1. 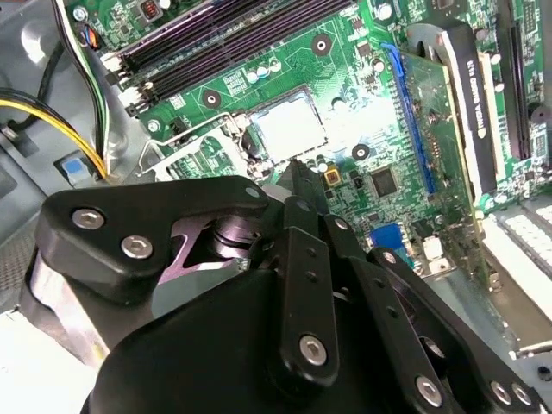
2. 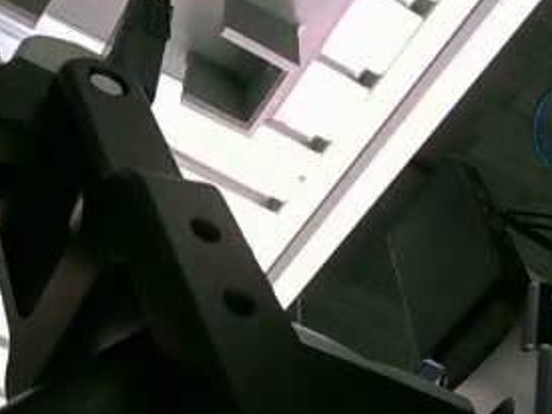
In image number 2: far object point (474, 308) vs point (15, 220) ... Point (474, 308)
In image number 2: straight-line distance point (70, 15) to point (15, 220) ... 233 millimeters
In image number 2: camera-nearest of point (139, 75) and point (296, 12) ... Point (139, 75)
